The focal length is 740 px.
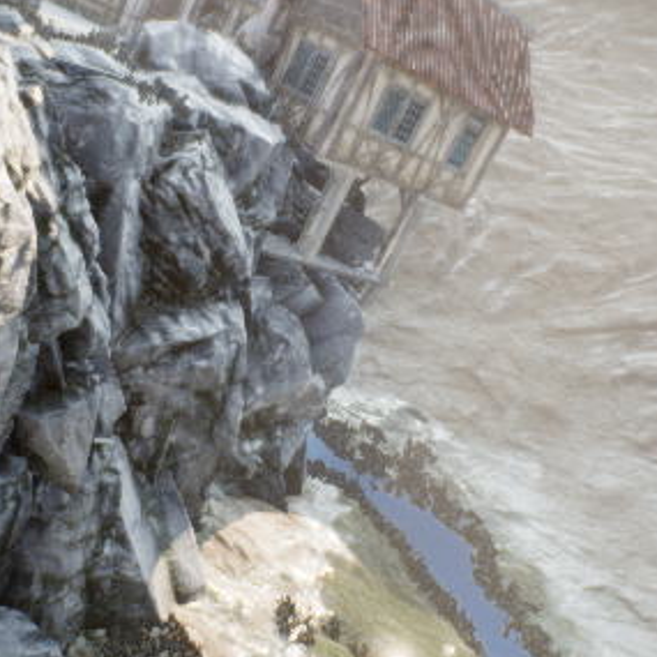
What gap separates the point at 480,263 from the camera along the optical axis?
44.9 metres

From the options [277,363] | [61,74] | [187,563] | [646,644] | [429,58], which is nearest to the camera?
[61,74]

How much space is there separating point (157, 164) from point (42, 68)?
98.3 inches

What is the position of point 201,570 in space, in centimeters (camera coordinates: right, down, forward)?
(-245, 452, 1429)

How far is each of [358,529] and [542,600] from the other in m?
6.88

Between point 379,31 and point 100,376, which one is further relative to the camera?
point 379,31

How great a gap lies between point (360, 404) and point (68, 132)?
2198 cm

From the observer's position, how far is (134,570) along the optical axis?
38.9 feet

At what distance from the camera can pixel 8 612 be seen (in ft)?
31.7

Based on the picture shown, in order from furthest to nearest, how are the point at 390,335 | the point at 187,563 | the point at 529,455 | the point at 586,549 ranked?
1. the point at 390,335
2. the point at 529,455
3. the point at 586,549
4. the point at 187,563

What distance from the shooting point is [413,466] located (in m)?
28.4

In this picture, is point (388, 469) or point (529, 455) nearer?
point (388, 469)

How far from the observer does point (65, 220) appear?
958 cm

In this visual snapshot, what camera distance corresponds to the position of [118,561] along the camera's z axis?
11577 mm

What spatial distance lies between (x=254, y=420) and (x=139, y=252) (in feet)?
23.2

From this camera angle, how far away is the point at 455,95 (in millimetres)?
20425

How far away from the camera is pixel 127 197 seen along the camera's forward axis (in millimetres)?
11732

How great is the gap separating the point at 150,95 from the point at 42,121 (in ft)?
12.4

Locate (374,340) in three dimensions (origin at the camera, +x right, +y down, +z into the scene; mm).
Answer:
(2195, 407, 37184)

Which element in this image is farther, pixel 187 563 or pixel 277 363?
pixel 277 363

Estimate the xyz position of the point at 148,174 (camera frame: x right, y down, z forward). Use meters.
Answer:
(-3.16, -2.73, 12.51)

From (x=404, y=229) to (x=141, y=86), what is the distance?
12132 millimetres

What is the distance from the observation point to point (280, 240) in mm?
22114
